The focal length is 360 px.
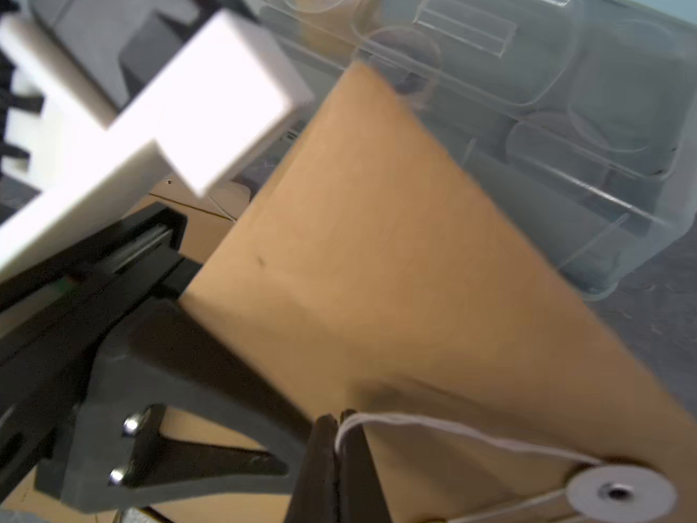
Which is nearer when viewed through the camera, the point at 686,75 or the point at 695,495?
the point at 695,495

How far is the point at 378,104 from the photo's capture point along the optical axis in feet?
0.228

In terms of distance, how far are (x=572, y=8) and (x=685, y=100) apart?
11.0cm

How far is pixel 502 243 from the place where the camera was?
0.255ft

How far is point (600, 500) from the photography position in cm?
10.2

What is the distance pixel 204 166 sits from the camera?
70 millimetres

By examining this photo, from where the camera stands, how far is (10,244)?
2.92 inches

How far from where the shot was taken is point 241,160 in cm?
7.1

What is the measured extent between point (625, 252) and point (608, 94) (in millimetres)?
111

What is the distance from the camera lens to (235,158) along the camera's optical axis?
6.9cm

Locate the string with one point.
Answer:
(444, 424)

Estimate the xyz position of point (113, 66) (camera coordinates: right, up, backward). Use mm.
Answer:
(-46, 35, -66)

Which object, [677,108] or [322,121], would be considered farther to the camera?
[677,108]

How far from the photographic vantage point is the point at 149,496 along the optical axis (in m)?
0.112

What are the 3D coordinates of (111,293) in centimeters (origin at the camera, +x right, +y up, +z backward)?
(-6.4, -0.8, -9.4)

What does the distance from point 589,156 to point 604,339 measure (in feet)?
0.729

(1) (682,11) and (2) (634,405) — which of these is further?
(1) (682,11)

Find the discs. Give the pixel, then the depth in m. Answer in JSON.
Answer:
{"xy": [622, 493], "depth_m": 0.102}

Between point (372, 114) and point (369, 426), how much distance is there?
0.280 ft
